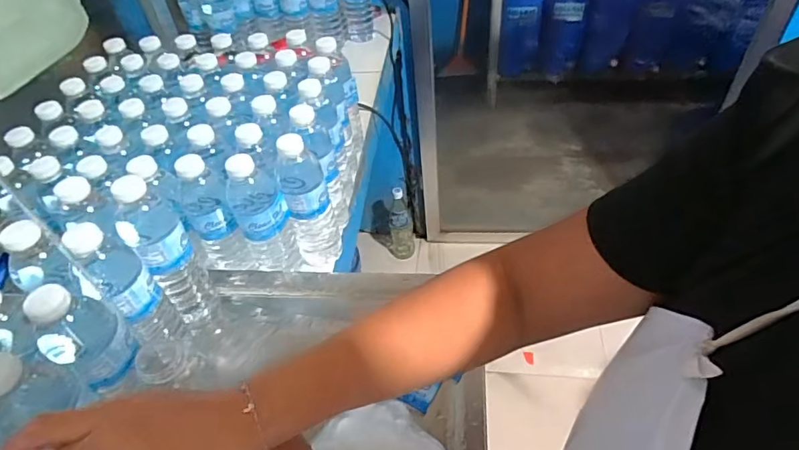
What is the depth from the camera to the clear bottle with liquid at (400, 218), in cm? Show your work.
Edge pixels: (399, 187), (402, 259)
True size across the line of sight: about 25.2 cm
Size in pixels = sqrt((402 - 399)^2 + (259 - 187)^2) = 72 px
Focal length: about 490 px
Distance = focal length * true size / size in pixels = 490 * 25.2 / 72 = 171.5 cm
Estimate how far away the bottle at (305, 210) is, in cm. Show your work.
Edge pixels: (288, 133), (327, 271)
True size across the line of sight: about 19.2 cm
Size in pixels = sqrt((327 - 288)^2 + (271 - 133)^2) = 143 px
Distance = focal length * true size / size in pixels = 490 * 19.2 / 143 = 65.8 cm
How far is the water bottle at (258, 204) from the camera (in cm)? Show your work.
Edge pixels: (233, 154), (289, 271)
True size across the line of sight: about 16.4 cm
Size in pixels = sqrt((289 - 233)^2 + (271 - 154)^2) = 130 px
Distance = focal length * true size / size in pixels = 490 * 16.4 / 130 = 61.8 cm
